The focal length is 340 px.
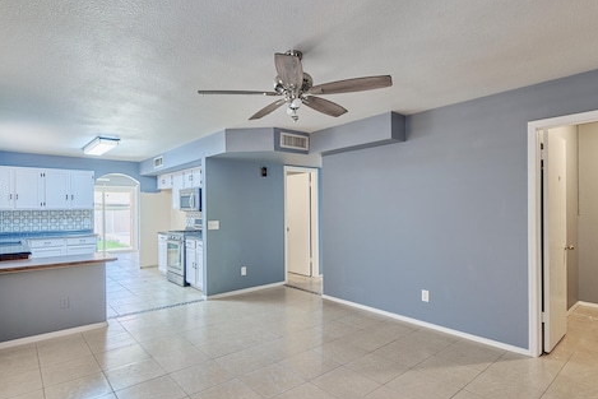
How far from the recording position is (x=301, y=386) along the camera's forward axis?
2612 millimetres

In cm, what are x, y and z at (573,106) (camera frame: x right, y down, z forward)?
(227, -77, 297)

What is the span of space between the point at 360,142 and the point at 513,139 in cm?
158

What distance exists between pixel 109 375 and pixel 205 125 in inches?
118

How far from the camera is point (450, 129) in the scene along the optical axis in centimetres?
373

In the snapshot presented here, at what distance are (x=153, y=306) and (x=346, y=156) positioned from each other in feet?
11.3

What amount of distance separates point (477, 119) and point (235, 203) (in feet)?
11.7

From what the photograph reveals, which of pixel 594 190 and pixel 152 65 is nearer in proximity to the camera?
pixel 152 65

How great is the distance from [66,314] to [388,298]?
374 centimetres

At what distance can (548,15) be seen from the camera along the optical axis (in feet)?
6.73

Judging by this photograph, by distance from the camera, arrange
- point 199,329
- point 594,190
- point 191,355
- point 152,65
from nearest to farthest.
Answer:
1. point 152,65
2. point 191,355
3. point 199,329
4. point 594,190

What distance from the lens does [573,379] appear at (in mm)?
2792

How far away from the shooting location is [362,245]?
15.0 ft

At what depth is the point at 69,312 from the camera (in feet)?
12.0

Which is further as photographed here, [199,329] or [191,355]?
[199,329]

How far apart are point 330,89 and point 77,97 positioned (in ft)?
8.48

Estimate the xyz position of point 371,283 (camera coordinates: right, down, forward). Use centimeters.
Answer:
(93, 110, 448)

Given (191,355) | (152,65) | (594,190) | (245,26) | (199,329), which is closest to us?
(245,26)

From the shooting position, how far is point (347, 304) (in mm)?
4763

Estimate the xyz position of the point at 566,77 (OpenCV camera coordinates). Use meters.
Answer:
(2.23, -1.02, 2.99)

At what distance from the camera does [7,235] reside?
20.2 ft

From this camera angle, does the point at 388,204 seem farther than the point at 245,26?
Yes

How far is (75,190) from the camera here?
22.0ft
